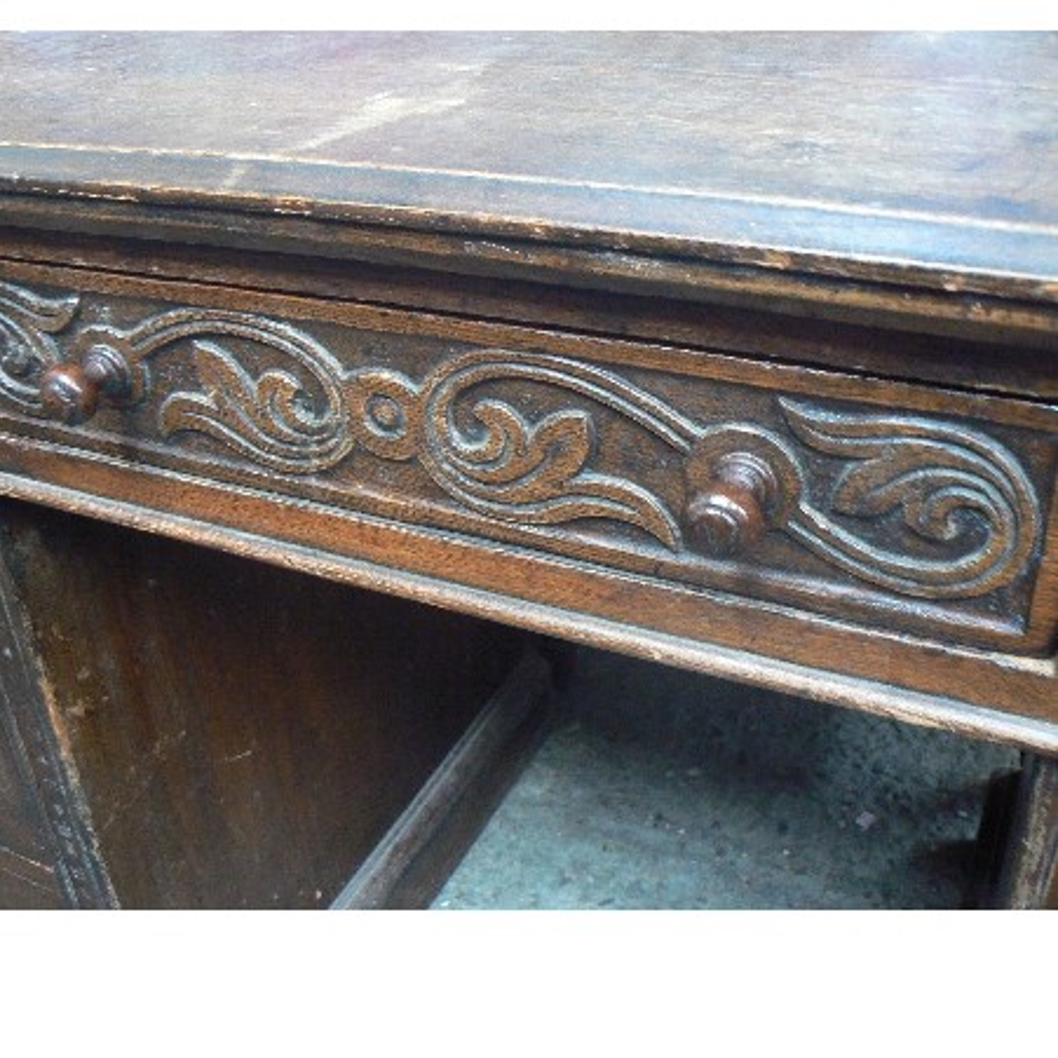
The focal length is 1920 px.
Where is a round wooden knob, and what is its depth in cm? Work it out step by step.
Pixel: (733, 505)
Edges: (707, 552), (758, 458)
Size in the image = sqrt((758 - 707)^2 + (552 - 458)^2) = 107 px
Actual size ≈ 4.2 cm
Depth = focal length * actual size / size in the image = 1920 * 4.2 / 107 = 75.4 cm
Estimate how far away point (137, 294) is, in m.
0.842
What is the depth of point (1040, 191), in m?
0.717
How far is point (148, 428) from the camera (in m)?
0.870
